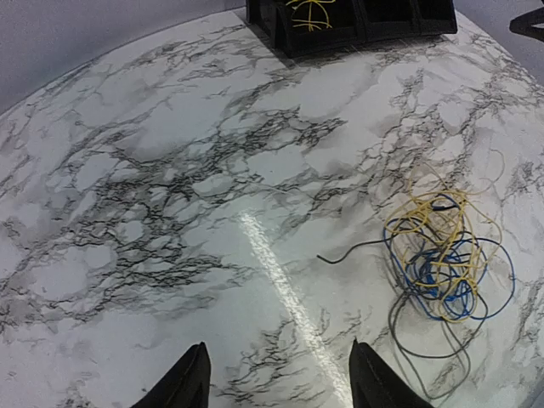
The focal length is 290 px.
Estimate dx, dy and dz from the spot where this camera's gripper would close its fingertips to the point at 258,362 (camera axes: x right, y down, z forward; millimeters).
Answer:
(-16, 69, 115)

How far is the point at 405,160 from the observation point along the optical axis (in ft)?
0.962

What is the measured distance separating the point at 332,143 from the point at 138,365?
0.287 metres

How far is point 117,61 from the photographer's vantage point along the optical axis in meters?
0.358

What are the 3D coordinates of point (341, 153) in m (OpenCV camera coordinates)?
(0.067, -0.059, 0.293)

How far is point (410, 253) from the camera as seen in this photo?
0.817 feet

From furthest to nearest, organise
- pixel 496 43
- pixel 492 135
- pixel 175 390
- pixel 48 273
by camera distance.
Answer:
pixel 496 43
pixel 492 135
pixel 48 273
pixel 175 390

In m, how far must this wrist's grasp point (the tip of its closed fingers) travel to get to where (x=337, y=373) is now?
0.146

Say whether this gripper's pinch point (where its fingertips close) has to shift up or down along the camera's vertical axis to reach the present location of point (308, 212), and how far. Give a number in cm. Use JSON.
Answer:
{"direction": "up", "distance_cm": 5.1}

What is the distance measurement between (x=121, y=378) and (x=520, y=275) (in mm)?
420

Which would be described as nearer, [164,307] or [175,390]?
[175,390]

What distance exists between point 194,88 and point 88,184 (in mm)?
172

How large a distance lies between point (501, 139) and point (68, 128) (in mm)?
605

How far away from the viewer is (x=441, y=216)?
26.7 centimetres

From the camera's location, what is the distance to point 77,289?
222 mm

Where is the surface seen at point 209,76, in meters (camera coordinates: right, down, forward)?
(-0.088, -0.172, 0.338)

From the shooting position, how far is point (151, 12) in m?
0.379

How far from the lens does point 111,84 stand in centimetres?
33.5

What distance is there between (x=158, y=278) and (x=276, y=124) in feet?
0.653

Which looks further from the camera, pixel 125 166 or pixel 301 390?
pixel 125 166

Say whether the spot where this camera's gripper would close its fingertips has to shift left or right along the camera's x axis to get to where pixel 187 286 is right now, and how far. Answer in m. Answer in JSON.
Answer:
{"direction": "left", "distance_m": 0.078}

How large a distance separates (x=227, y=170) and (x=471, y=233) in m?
0.266

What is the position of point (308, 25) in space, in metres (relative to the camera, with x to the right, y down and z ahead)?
(0.042, -0.247, 0.329)

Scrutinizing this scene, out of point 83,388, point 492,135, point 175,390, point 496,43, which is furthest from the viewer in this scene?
point 496,43

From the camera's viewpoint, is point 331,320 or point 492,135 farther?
point 492,135

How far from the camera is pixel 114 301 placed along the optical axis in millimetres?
221

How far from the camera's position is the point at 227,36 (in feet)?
1.251
